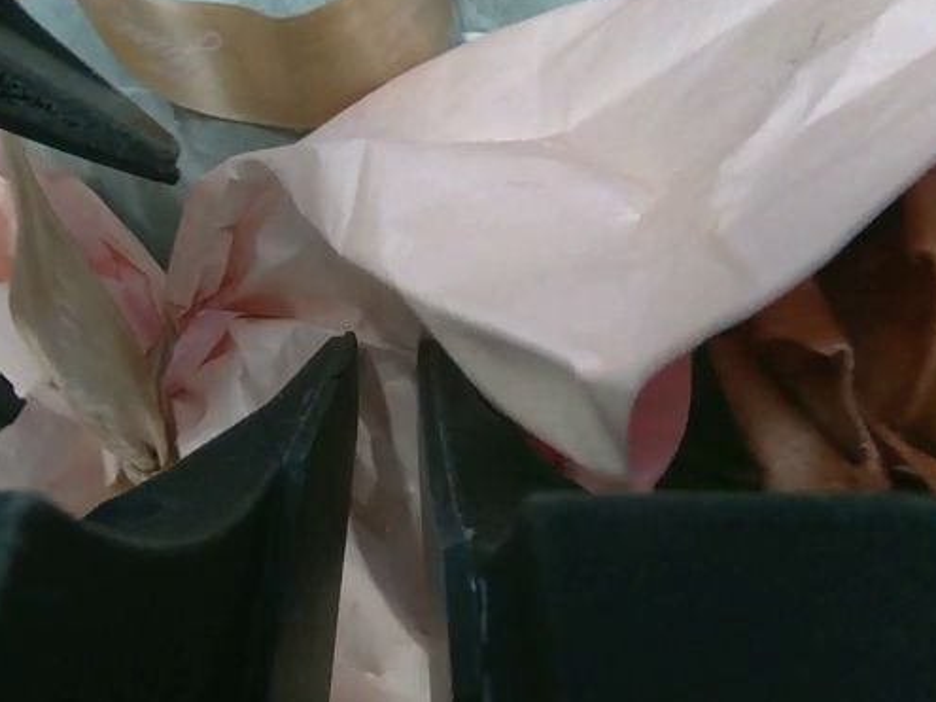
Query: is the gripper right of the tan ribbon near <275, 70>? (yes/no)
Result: yes
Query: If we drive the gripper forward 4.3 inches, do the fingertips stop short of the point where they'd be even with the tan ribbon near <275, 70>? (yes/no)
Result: no
